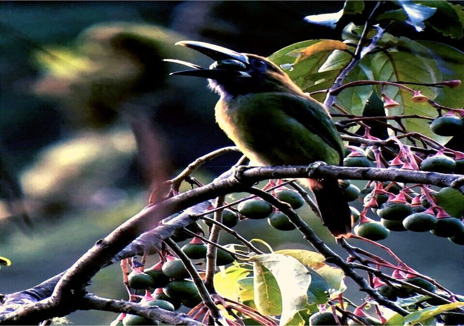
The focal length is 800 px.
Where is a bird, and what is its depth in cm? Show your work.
Location: (274, 121)
Endpoints: (193, 41), (351, 228)
Size in pixels = √((351 - 193)² + (228 - 41)²) = 245 px
Actual size ≈ 25.8 cm
Depth = focal length · actual size / size in pixels = 800 · 25.8 / 245 = 84.2 cm
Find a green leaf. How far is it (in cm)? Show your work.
Location: (413, 72)
Endpoints: (396, 42), (442, 143)
Size in pixels = √((442 - 396)² + (143 - 42)²) = 111 px
Actual size ≈ 12.4 cm
Depth = focal length · actual size / size in pixels = 800 · 12.4 / 111 = 89.4 cm
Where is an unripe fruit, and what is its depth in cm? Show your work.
Location: (420, 222)
Endpoints: (403, 223), (436, 221)
Size in pixels = √((436 - 403)² + (223 - 221)²) = 33 px
Actual size ≈ 3.1 cm
Depth = focal length · actual size / size in pixels = 800 · 3.1 / 33 = 75.2 cm
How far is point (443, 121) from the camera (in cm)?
77.9
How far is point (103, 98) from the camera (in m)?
0.850
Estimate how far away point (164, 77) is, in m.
0.879
